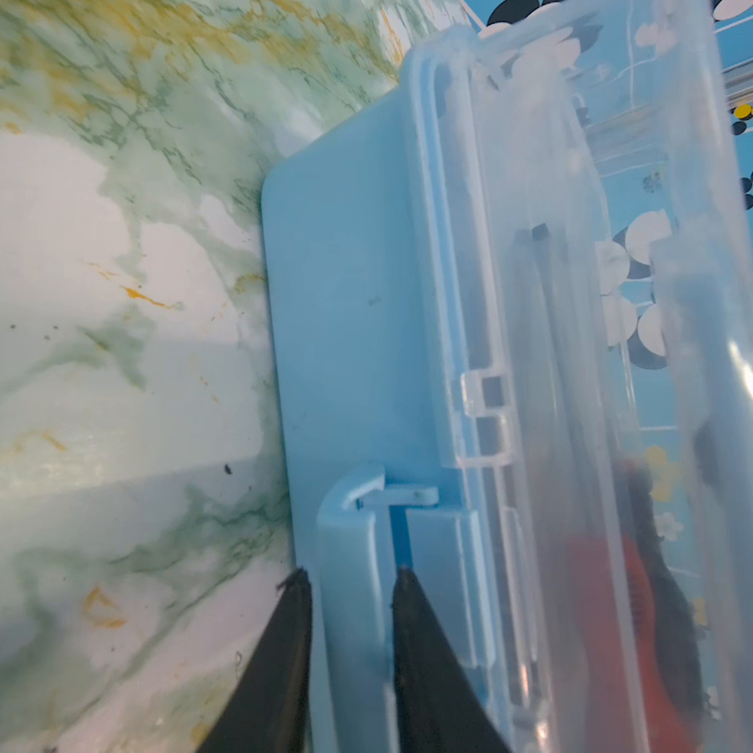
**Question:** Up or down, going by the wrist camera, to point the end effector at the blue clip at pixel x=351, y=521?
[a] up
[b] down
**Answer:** [a] up

